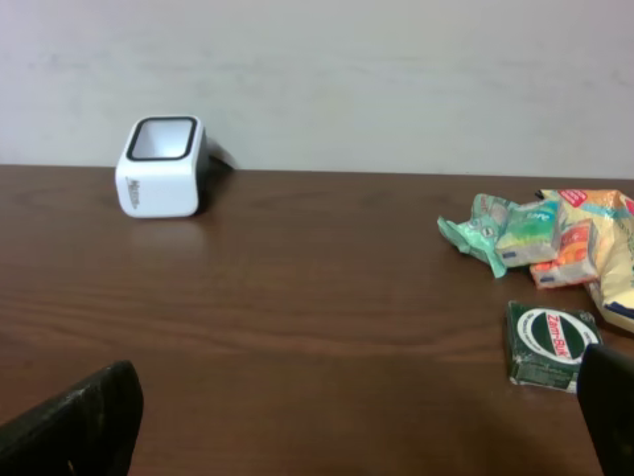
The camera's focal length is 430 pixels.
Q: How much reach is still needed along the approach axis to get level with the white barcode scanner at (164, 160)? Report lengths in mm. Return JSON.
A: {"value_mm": 394}
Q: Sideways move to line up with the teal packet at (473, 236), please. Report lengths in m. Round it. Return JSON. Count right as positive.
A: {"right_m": 0.12}
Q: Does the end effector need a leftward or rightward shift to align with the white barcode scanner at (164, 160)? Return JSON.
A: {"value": "left"}
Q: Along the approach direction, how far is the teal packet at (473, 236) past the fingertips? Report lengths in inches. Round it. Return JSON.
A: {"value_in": 12}
